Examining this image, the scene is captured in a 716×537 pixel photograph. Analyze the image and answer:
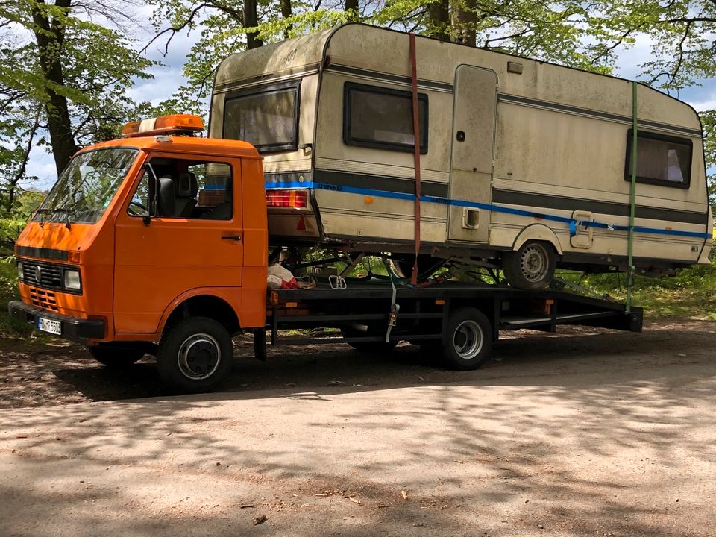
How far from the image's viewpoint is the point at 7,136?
1246cm

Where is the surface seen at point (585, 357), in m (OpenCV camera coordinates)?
(3.18, 1.24, 11.52)

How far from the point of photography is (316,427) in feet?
21.0

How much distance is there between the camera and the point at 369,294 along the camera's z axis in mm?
9336

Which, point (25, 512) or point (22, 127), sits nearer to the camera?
point (25, 512)

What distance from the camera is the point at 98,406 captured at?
699cm

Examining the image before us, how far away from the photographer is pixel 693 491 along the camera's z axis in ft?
17.0

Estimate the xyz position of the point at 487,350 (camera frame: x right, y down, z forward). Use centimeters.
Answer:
(164, 105, 1048)

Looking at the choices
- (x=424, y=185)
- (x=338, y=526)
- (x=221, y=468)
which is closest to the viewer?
(x=338, y=526)

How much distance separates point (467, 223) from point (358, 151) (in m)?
1.73

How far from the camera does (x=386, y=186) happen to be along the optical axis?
9.26 meters

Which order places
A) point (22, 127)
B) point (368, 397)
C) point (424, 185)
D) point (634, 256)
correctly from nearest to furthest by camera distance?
point (368, 397) → point (424, 185) → point (634, 256) → point (22, 127)

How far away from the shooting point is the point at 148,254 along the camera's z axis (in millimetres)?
7812

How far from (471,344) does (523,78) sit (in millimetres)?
3407

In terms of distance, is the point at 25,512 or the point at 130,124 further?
the point at 130,124

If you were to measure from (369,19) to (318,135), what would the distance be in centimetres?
810

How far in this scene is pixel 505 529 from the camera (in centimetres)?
444

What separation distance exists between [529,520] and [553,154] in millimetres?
6827

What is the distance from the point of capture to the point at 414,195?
31.1ft

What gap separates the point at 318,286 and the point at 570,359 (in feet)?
13.1

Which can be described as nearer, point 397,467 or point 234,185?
point 397,467

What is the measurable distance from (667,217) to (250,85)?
6.22 meters

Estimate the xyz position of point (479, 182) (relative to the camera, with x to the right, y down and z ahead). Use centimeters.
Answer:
(148, -104, 1000)
